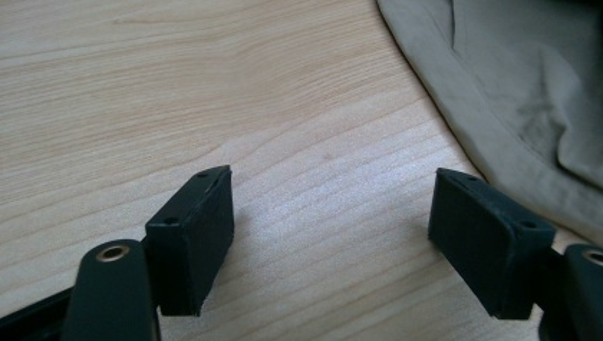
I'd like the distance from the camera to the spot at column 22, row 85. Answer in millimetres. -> 140
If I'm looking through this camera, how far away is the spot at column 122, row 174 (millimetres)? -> 119
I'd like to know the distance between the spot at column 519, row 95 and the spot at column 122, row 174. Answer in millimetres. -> 177
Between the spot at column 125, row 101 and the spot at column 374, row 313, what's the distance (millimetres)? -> 131
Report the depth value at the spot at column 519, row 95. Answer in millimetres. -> 146
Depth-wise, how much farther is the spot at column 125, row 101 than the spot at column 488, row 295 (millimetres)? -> 63
